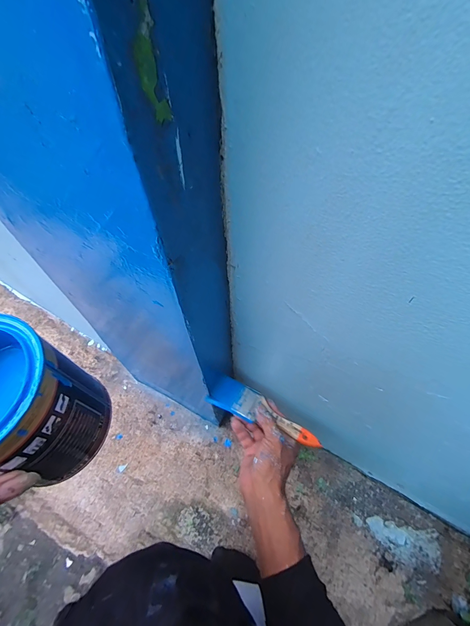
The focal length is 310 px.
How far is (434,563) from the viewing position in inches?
22.38

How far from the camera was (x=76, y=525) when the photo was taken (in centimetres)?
63.1

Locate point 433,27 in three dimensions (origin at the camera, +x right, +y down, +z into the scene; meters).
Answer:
(0.075, -0.107, 0.115)

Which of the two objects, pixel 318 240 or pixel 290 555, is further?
pixel 290 555

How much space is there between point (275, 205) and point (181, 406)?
0.61 meters

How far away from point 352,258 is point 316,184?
6.1 cm

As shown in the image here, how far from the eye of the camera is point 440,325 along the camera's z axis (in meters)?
0.23

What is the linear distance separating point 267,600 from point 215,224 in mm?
427

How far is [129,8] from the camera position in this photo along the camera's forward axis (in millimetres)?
109

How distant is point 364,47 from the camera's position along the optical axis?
130 mm

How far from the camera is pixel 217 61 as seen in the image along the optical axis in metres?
0.17

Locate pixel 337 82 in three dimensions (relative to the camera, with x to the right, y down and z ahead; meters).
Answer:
(0.048, -0.108, 0.144)

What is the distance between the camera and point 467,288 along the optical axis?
192 mm

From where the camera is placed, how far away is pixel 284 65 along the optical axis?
0.15 meters

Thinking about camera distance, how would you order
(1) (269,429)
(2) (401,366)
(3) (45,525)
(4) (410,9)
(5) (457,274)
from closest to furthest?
1. (4) (410,9)
2. (5) (457,274)
3. (2) (401,366)
4. (1) (269,429)
5. (3) (45,525)

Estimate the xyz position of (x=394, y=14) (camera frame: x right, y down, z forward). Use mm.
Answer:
(61, -115, 118)

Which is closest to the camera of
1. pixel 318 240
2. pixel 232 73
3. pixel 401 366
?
pixel 232 73

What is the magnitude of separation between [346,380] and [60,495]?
65.3 cm

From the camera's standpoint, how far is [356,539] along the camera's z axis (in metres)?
0.59

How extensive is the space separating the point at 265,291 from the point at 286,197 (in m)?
0.12

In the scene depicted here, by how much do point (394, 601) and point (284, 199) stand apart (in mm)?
717

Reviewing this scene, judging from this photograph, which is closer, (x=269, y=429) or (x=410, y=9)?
(x=410, y=9)

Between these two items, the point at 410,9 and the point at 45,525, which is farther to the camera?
the point at 45,525
